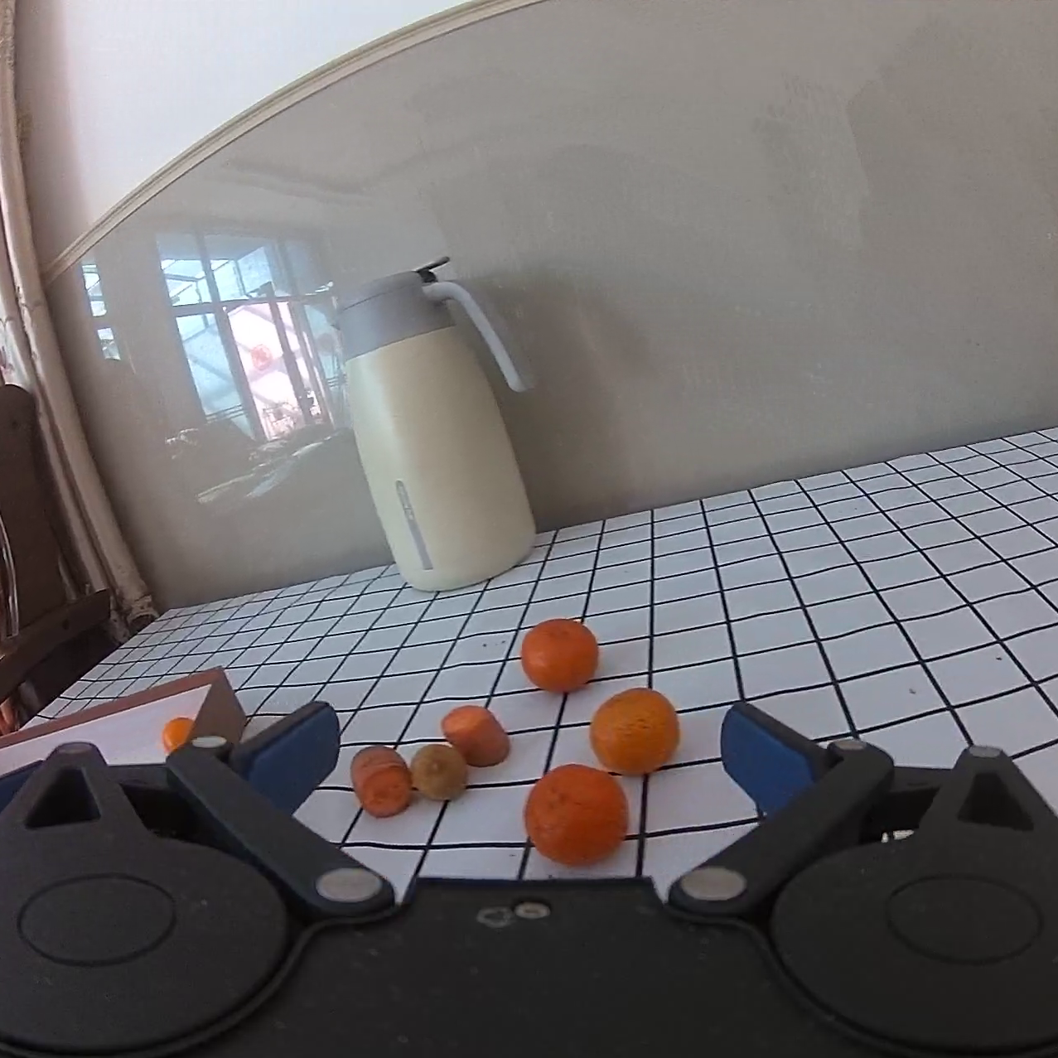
To make 'the cream thermos jug is ___ the camera than the small orange near x=633, y=727' false, which would you put in the blank, farther from or closer to?
a: farther from b: closer to
b

If the camera fired its flash, would the cream thermos jug catch more of that light than the small orange near x=633, y=727?
a: no b: yes
a

Suppose a life-size photo of the small orange near x=633, y=727 is scaled to the real-world size of the cream thermos jug. Does it get reduced?
a: no b: yes
a

If the photo is flipped horizontally, on which side of the small orange near x=633, y=727 would the cream thermos jug appear: left or right?
a: left b: right
b

In the camera image, the small orange near x=633, y=727 is present on which side of the cream thermos jug: right or left?
a: right b: left
a

